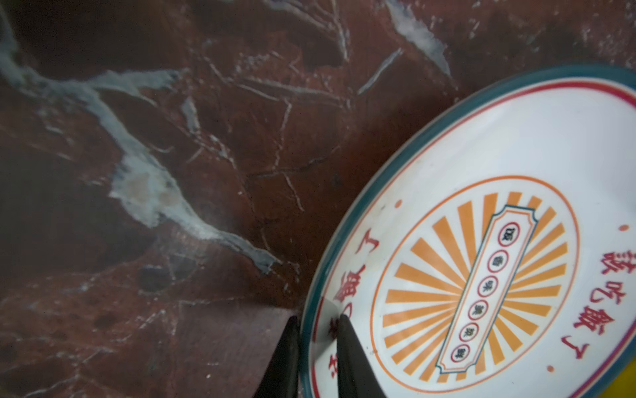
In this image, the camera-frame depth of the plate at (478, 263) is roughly 110 millimetres.
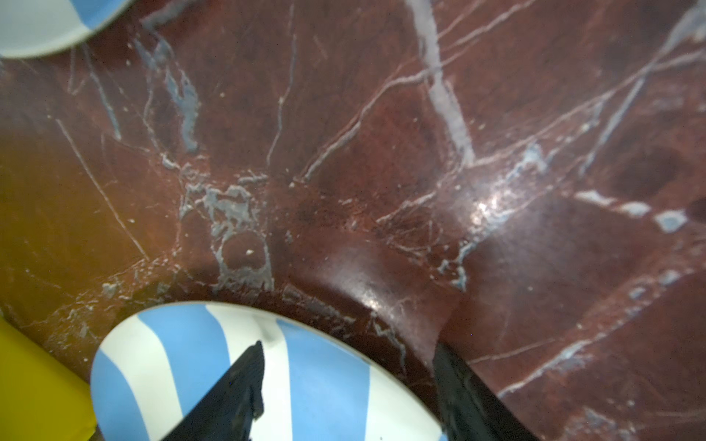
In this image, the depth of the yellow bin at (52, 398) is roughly 141 millimetres.
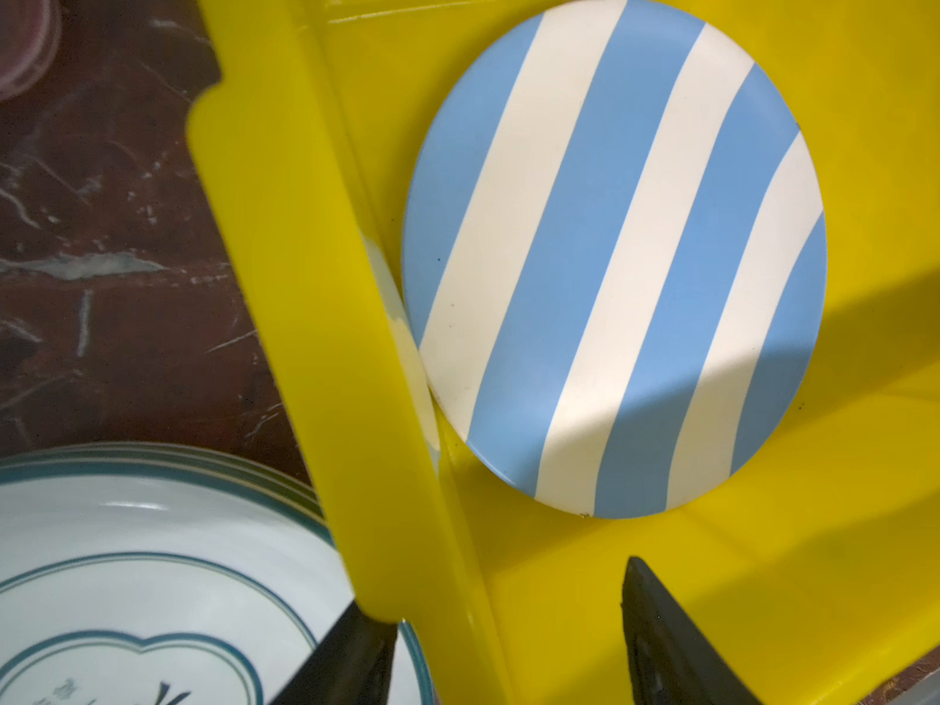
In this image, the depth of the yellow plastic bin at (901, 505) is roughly 150 millimetres.
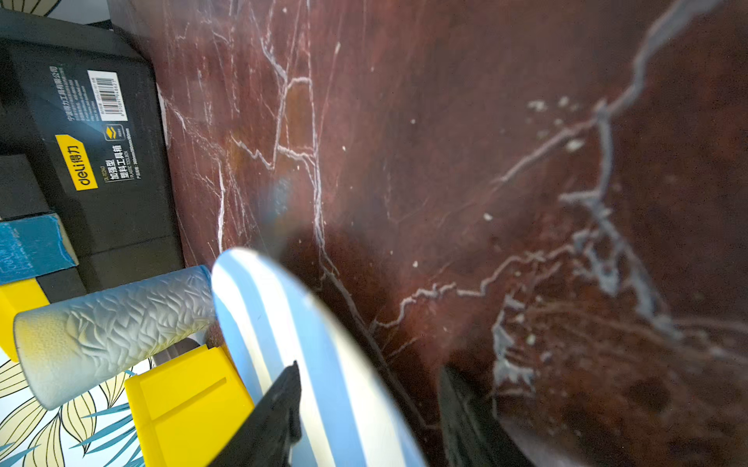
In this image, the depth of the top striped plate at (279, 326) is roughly 173 millimetres.
